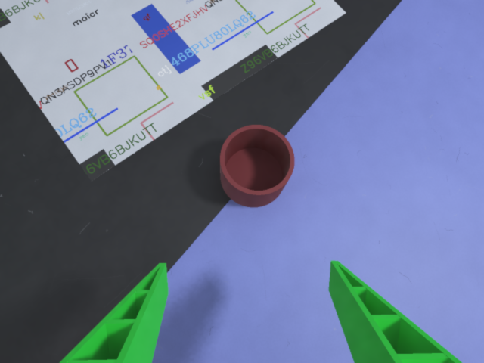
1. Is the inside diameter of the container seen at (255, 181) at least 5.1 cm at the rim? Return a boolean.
False
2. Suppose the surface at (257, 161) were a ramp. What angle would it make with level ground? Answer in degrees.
Approx. 0°.
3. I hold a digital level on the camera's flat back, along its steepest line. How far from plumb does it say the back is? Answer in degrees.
Approx. 73°.
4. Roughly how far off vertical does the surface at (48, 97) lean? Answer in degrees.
Approx. 90°.
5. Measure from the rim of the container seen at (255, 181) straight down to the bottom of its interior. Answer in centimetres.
Approx. 2.8 cm.
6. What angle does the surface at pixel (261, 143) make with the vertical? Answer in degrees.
Approx. 0°.
